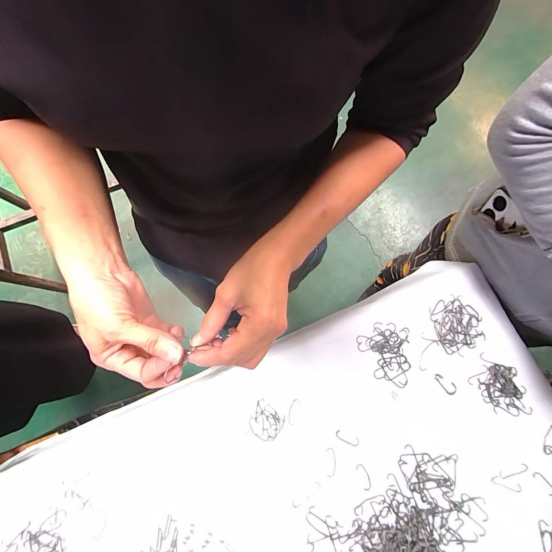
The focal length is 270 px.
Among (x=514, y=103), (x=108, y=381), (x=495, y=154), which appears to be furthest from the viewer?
(x=108, y=381)

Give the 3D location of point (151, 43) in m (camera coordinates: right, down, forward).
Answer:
(-0.091, -0.171, 0.197)

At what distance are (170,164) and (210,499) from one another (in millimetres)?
429

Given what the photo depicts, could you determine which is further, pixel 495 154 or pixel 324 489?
pixel 324 489

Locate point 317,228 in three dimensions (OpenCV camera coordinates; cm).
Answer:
(4.0, -4.6, 26.0)

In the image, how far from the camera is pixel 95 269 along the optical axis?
0.224 meters

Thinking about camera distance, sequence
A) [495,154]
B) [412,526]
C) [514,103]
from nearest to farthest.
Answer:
[514,103]
[495,154]
[412,526]

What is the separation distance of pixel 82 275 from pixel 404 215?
1.325 metres

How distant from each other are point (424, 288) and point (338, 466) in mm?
293

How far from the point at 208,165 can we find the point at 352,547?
50.4 centimetres

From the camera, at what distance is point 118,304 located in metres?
0.215

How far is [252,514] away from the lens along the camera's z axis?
364 mm

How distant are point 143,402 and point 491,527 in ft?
1.730

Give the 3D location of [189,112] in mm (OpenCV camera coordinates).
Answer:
(-72, -136, 223)

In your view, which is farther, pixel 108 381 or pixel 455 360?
pixel 108 381

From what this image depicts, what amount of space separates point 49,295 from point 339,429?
1381mm

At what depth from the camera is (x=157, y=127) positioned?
0.738 ft

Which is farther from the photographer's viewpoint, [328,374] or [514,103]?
[328,374]

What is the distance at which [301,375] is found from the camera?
40.1 centimetres

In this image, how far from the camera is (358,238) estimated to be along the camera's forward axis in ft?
4.151

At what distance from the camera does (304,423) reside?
388 millimetres

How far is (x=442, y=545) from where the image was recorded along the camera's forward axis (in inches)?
13.99

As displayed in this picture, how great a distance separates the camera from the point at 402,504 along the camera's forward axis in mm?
366
